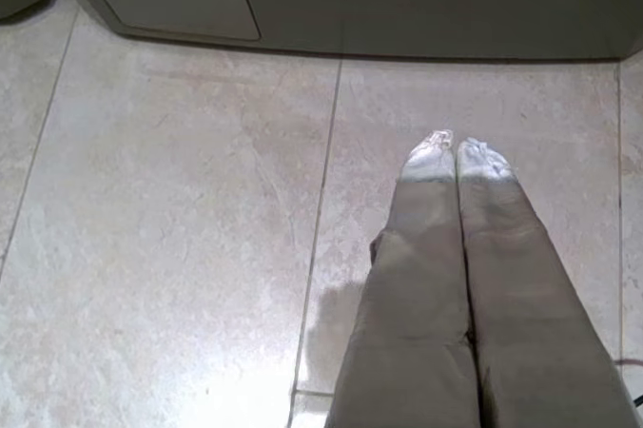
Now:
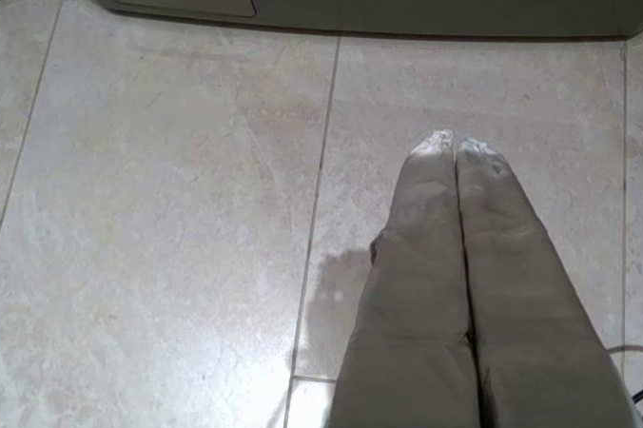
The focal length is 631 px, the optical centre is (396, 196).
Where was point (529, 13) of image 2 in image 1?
[524, 36]
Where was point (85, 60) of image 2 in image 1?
[94, 82]
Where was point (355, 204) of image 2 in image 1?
[356, 221]
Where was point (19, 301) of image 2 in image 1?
[26, 317]
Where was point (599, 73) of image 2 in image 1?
[594, 94]
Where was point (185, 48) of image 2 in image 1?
[192, 71]
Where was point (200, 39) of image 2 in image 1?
[206, 62]
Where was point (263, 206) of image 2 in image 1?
[267, 223]
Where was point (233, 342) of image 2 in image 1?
[236, 357]
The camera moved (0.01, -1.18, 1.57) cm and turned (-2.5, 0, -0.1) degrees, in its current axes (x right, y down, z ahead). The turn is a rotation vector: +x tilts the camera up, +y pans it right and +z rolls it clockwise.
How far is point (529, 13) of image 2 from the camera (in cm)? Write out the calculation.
Match in image 1: (524, 36)
Lens distortion: small
Corrected for the turn = (524, 36) rotated by (2.5, 0, 0.1) degrees = (526, 7)
Parallax in y = 7 − 13 = -6 px, too small to triangulate
Depth ≈ 65.8 cm
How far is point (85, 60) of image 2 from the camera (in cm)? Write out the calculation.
Match in image 1: (94, 82)
Lens distortion: small
Corrected for the turn = (94, 82) rotated by (2.5, 0, 0.1) degrees = (92, 53)
Parallax in x = 92 − 85 = 7 px, too small to triangulate
Depth ≈ 71.5 cm
